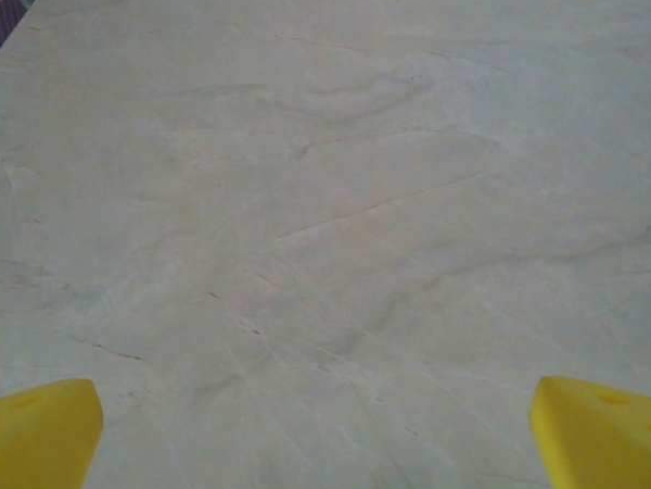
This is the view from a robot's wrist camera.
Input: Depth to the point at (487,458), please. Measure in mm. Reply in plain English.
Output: The distance between the lens and the point at (487,458) is 144 mm.
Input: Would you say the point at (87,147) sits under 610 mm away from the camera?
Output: Yes.
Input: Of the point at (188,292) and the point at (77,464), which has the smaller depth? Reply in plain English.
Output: Of the point at (188,292) and the point at (77,464), the shallower in depth is the point at (77,464).
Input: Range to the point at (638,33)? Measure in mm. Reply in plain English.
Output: Relative to the camera, the point at (638,33) sits at a depth of 240 mm.
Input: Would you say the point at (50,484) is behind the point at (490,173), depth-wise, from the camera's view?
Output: No.
